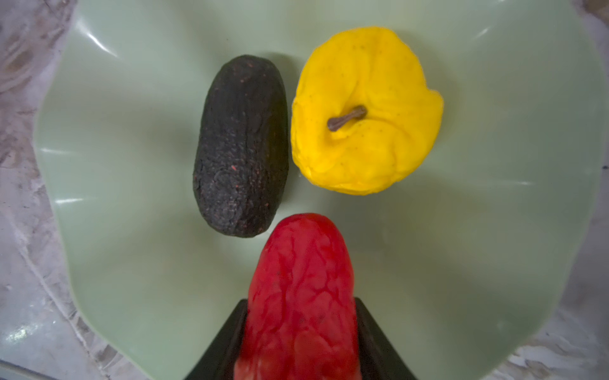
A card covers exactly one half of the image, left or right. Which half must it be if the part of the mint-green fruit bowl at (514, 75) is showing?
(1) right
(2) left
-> (2)
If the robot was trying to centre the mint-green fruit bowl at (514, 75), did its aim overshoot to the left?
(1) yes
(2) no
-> (1)
